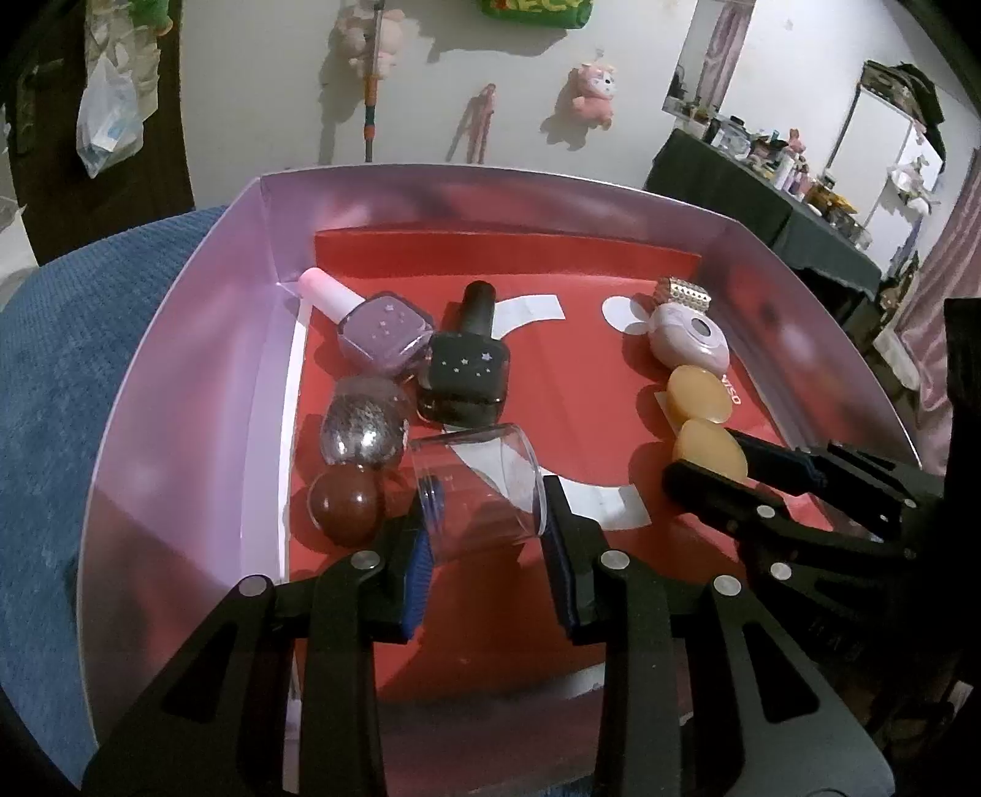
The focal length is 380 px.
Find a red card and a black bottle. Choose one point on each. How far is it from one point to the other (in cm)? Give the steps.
Red card: pixel (552, 258), depth ~ 21.6 cm
Black bottle: pixel (463, 367), depth ~ 14.5 cm
Difference across the image ~ 8.6 cm
Depth difference = 21.6 - 14.5 = 7.1 cm
Distance = sqrt(difference across the image**2 + depth difference**2) = sqrt(8.6**2 + 7.1**2) = 11.2 cm
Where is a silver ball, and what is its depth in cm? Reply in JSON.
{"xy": [362, 429], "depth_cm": 11.7}
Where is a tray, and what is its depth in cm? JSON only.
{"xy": [183, 381], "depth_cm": 9.0}
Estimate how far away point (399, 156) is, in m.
1.097
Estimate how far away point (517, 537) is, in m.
0.106
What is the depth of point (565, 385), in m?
0.178
